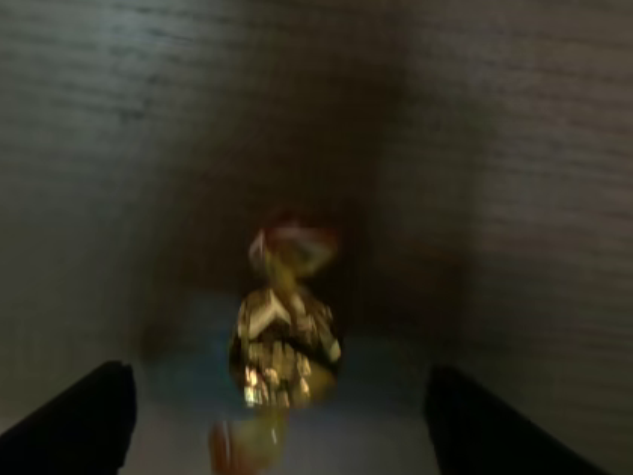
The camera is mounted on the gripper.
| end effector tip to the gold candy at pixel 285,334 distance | 0.5 inches |
